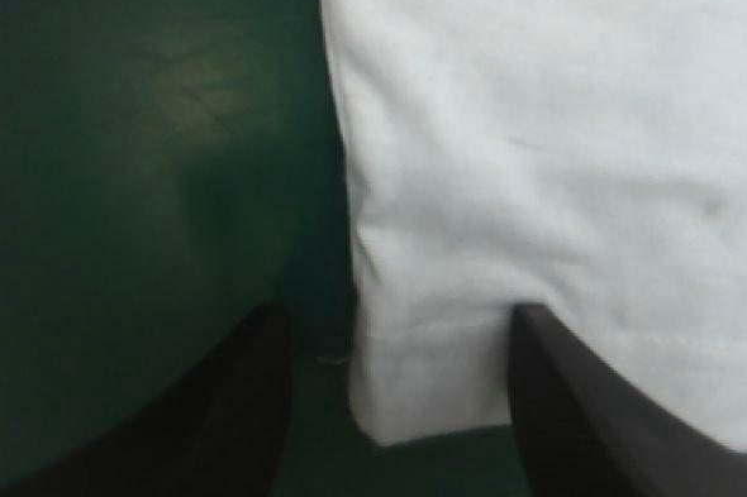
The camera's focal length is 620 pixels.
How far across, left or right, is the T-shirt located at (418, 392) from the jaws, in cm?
Right: 0.2 cm
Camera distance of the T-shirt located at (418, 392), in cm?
Approximately 12.4 cm
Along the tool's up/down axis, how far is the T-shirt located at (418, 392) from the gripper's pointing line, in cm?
Down: 1.1 cm
